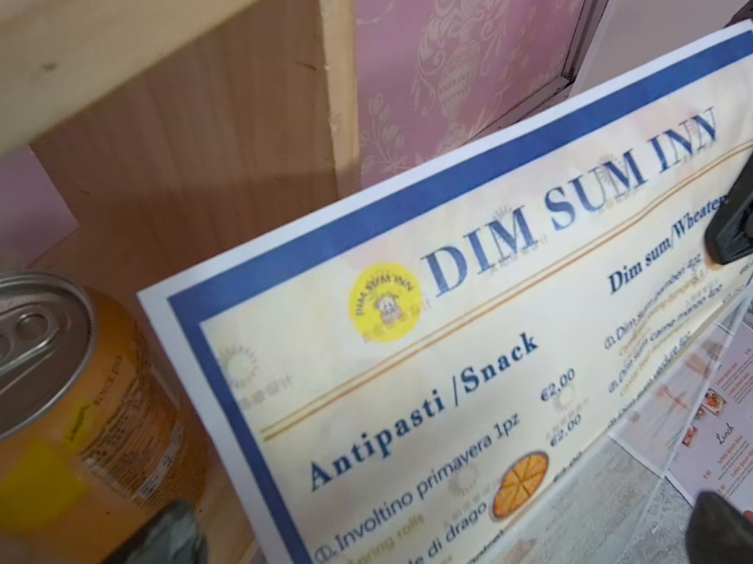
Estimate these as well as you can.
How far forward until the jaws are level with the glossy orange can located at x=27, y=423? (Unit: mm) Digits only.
32

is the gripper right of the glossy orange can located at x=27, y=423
Yes.

